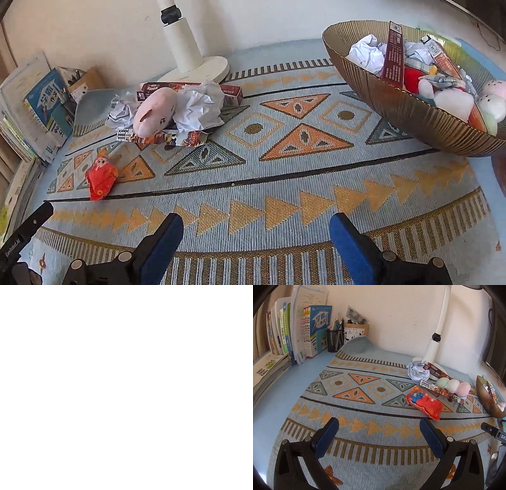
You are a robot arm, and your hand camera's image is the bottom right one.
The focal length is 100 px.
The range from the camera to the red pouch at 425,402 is 176 mm.
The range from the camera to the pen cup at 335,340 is 331 mm.
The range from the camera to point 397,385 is 237 mm.
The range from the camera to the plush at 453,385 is 199 mm.
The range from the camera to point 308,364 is 271 mm.
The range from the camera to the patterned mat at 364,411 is 170 mm.
